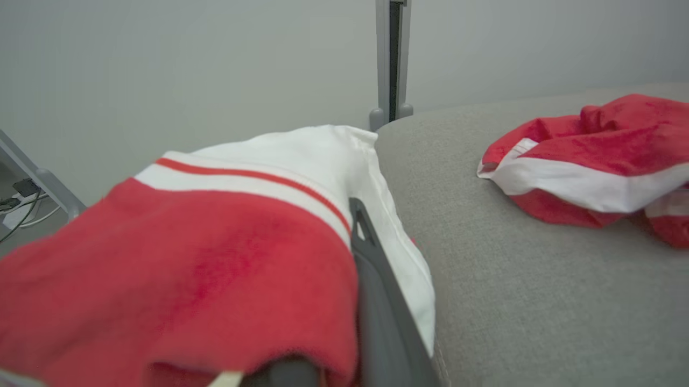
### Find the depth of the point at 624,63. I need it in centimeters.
It's 67.0 centimeters away.

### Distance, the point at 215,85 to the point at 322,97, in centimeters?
The distance is about 25.1 centimeters.

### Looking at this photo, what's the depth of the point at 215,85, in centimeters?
The depth is 60.5 centimeters.

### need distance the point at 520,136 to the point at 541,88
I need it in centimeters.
The distance is about 61.0 centimeters.

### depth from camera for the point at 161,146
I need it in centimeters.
It's 68.7 centimeters away.

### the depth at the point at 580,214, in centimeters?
The point at 580,214 sits about 21.3 centimeters away.

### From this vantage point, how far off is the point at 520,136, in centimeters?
Roughly 27.1 centimeters.

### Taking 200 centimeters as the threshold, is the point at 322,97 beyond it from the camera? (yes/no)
No.

